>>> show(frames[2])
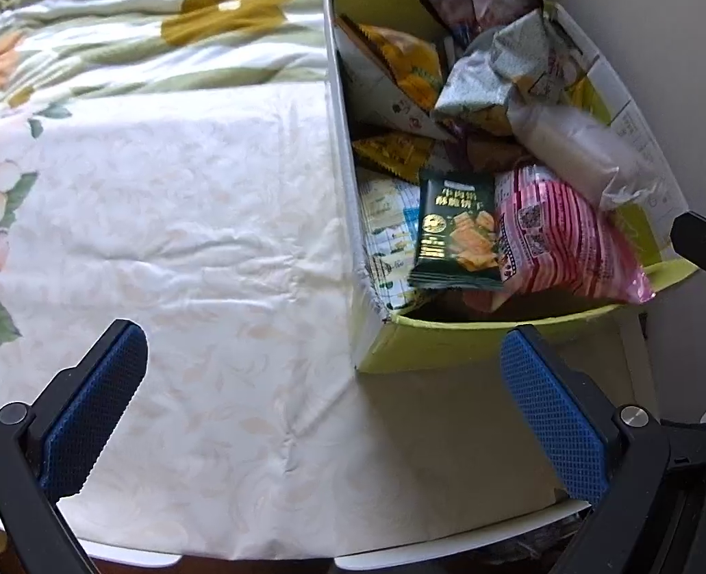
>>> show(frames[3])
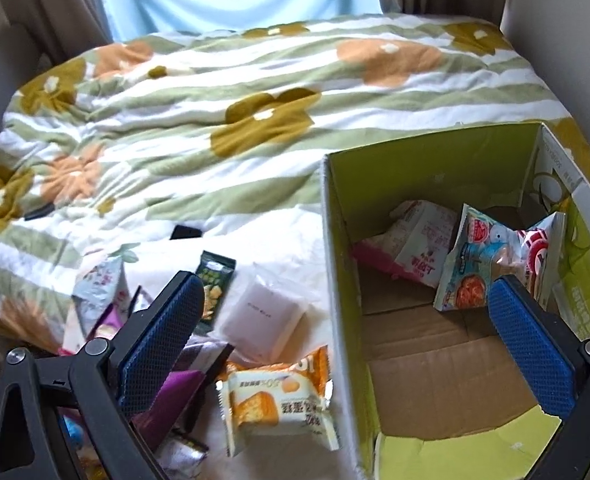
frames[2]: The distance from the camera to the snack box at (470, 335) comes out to 21.2 cm.
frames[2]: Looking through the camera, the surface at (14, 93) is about 55.7 cm away.
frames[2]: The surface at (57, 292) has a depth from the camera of 28.7 cm.
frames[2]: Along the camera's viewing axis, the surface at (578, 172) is 22.0 cm out.
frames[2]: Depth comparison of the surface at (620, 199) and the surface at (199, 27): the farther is the surface at (199, 27).
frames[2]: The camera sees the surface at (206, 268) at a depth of 31.5 cm.
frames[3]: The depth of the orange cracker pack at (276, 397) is 27.6 cm.
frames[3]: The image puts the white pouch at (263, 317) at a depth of 34.3 cm.
